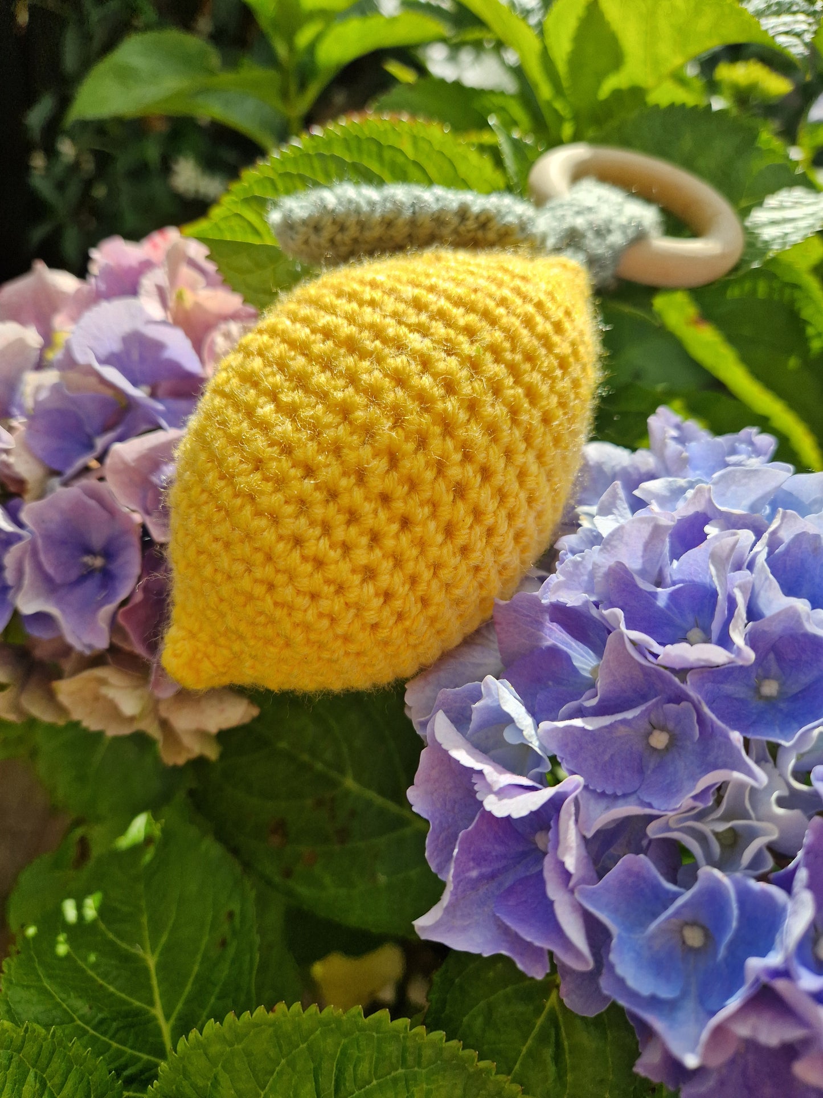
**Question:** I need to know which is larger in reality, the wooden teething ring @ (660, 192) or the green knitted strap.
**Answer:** green knitted strap

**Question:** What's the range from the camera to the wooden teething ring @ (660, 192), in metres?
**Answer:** 0.327

